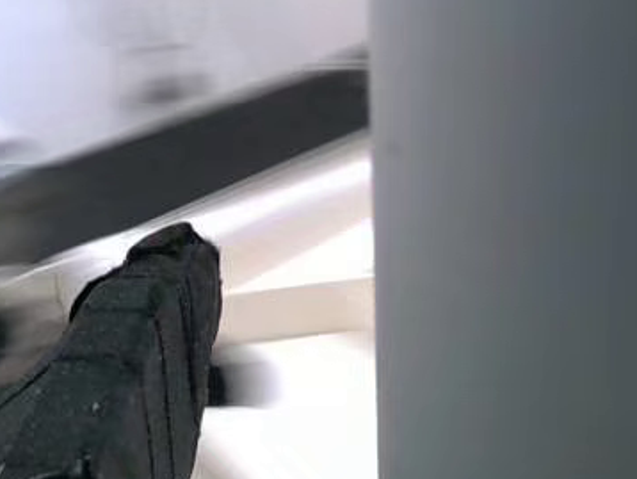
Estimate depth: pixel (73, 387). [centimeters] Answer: 7 centimeters
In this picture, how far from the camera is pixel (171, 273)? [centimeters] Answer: 9 centimeters
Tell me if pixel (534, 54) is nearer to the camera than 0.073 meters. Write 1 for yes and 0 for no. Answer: 1
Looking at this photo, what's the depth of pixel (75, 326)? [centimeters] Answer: 8 centimeters
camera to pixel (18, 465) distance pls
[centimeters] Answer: 6 centimeters
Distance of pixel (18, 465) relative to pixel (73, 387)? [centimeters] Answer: 1 centimeter
